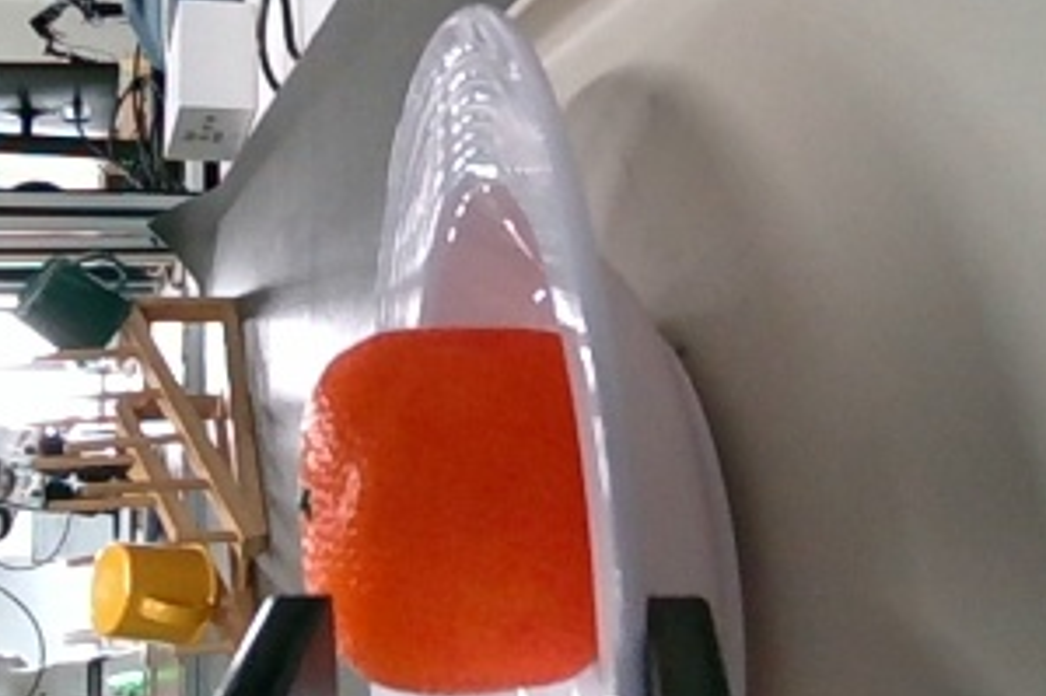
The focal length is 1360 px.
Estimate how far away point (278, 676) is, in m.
0.141
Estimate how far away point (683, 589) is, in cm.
18.4
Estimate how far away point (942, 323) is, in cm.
16.8
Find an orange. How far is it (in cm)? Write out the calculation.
Pixel: (449, 508)
Edge pixels: (441, 326), (455, 693)
Apparent size = √((455 − 441)² + (693 − 326)²) = 367 px
Physical size ≈ 5.8 cm
Distance = focal length × physical size ÷ apparent size = 1360 × 5.8 ÷ 367 = 21.5 cm
